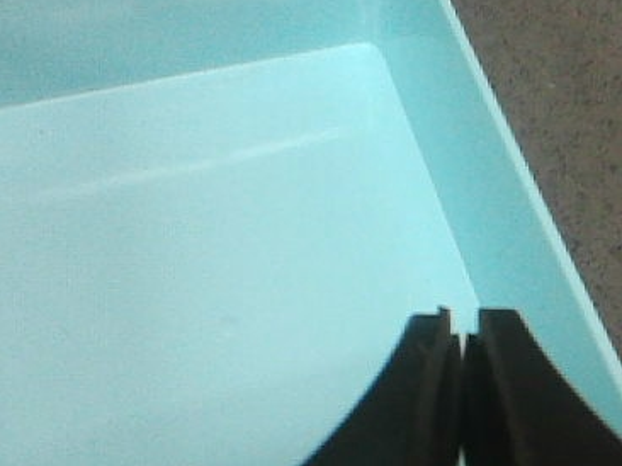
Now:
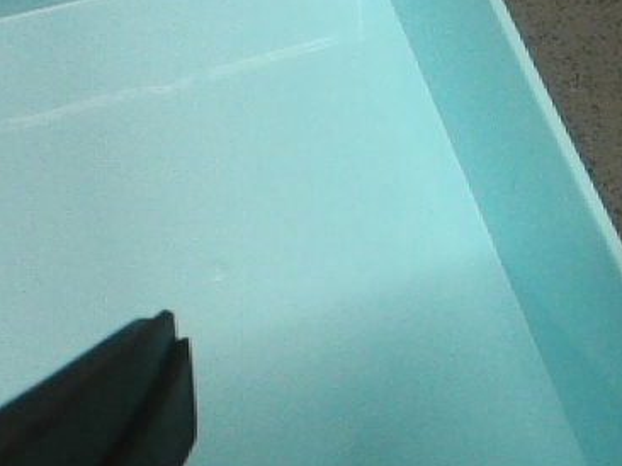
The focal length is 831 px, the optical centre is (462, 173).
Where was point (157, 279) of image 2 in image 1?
[171, 333]
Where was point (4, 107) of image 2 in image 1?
[46, 178]
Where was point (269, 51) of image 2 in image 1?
[286, 136]
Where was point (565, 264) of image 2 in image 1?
[542, 321]
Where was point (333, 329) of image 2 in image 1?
[331, 386]
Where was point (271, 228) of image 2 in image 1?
[278, 292]
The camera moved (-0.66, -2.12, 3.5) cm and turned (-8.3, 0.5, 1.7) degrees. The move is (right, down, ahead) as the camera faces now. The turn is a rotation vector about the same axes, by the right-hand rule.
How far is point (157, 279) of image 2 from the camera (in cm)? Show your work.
Same point in image 1: (171, 333)
Lens distortion: small
Without the rotation = (171, 333) rotated by (8.3, -0.5, -1.7) degrees = (171, 220)
Disparity in y = 220 - 279 = -59 px
Pixels from centre = 220 - 173 = 47 px
Depth = (focal length * move down - pixels from centre * move ahead) / disparity = (831 * (-2.12) - 47 * 3.5) / (-59) = (-1761.72 - 164.5) / (-59) = -1926.22 / (-59) = 32.6 cm
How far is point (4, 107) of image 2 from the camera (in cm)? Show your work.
Same point in image 1: (46, 178)
Lens distortion: small
Without the rotation = (46, 178) rotated by (8.3, -0.5, -1.7) degrees = (32, 69)
Disparity in y = 69 - 107 = -38 px
Pixels from centre = 69 - 173 = -104 px
Depth = (focal length * move down - pixels from centre * move ahead) / disparity = (831 * (-2.12) - (-104) * 3.5) / (-38) = (-1761.72 - (-364)) / (-38) = -1397.72 / (-38) = 36.8 cm
